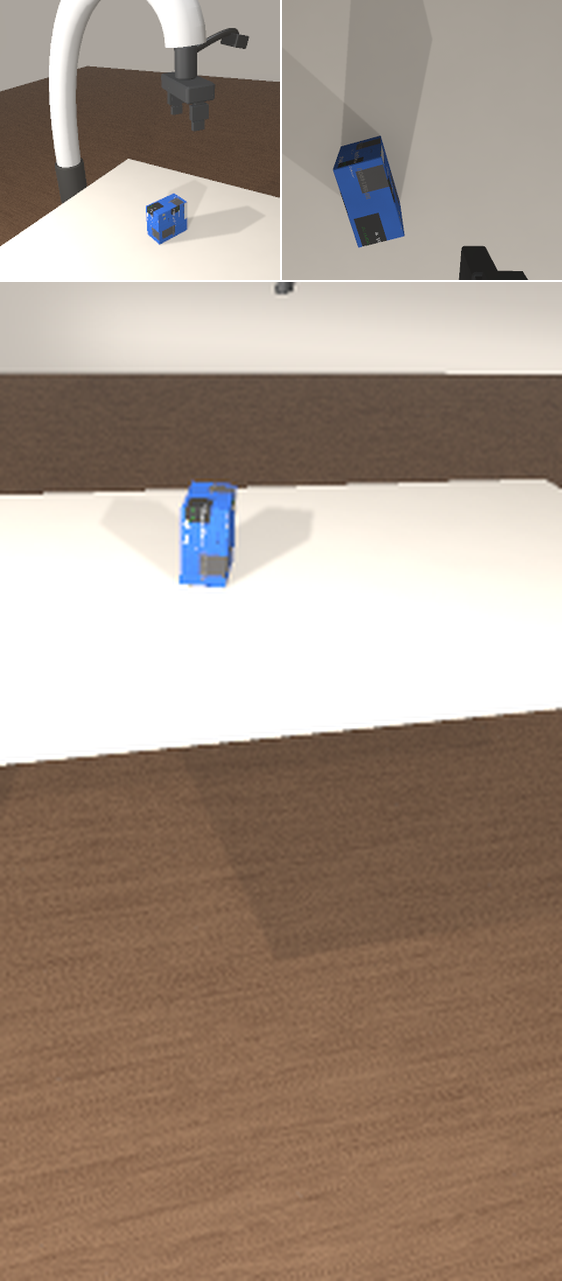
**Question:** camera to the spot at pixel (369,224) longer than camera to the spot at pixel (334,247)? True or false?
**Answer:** False.

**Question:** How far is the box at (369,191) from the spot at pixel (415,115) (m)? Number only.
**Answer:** 0.104

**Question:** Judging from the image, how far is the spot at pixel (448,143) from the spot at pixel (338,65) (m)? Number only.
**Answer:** 0.140

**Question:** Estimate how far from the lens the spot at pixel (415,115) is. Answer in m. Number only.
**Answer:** 0.396

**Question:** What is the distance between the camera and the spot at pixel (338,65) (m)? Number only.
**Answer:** 0.374

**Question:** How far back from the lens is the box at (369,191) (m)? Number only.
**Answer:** 0.330

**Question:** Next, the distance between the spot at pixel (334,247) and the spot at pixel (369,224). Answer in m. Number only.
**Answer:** 0.111

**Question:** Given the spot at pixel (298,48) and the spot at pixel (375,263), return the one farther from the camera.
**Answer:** spot at pixel (375,263)

